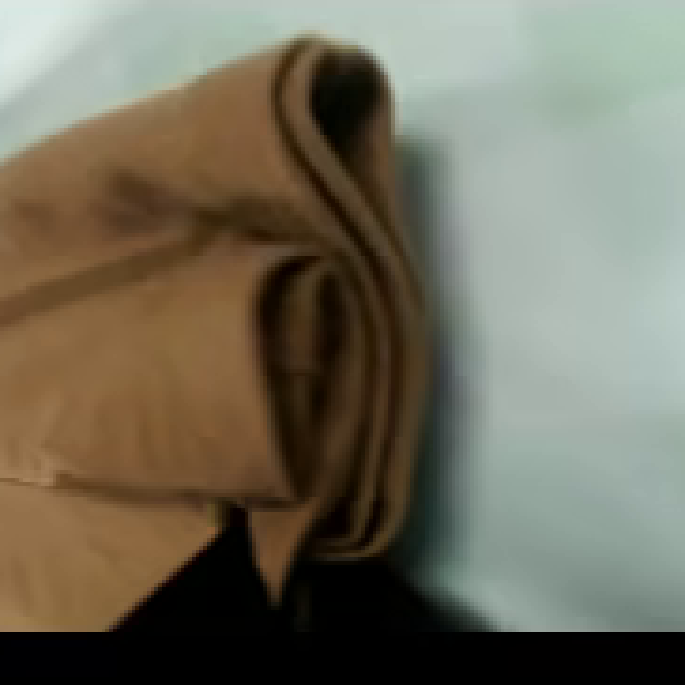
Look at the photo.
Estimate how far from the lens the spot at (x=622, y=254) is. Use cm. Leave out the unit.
12.1
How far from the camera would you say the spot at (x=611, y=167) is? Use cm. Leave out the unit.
11.7
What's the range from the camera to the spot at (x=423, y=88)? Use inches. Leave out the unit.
5.1
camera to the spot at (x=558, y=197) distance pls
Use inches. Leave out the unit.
4.9
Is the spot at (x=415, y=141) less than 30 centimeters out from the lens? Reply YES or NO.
YES
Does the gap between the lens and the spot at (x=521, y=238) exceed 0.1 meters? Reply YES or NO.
YES
